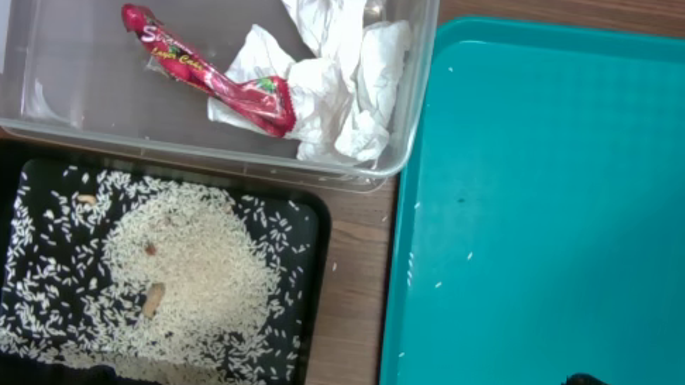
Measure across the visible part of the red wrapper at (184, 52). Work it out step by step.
Real span ≈ 13.3 cm
Endpoints: (123, 17), (295, 117)
Span in the image = √((295 - 123)² + (117 - 17)²) = 199 px
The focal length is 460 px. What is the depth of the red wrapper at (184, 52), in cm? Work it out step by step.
Depth = focal length × real span / span in the image = 460 × 13.3 / 199 = 30.7 cm
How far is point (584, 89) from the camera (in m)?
0.38
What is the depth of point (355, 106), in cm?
32.1
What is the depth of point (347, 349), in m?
0.38
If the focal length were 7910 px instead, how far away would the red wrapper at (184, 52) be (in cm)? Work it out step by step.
Depth = focal length × real span / span in the image = 7910 × 13.3 / 199 = 528.7 cm
